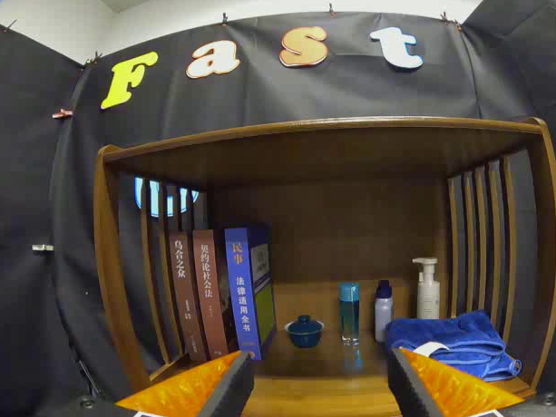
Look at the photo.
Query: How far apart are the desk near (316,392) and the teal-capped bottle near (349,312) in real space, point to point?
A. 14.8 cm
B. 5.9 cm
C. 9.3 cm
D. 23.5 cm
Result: D
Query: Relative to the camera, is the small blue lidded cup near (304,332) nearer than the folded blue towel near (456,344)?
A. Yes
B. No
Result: B
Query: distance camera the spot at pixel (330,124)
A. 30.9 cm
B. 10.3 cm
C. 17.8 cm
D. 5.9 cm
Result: A
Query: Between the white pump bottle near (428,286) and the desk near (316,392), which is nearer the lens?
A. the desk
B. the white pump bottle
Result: A
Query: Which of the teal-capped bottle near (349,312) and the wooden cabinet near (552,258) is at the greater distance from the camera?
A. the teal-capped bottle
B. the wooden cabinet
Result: A
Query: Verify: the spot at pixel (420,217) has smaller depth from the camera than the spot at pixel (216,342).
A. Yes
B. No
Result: B
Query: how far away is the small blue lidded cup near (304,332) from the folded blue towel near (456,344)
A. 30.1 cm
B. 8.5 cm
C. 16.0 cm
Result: A
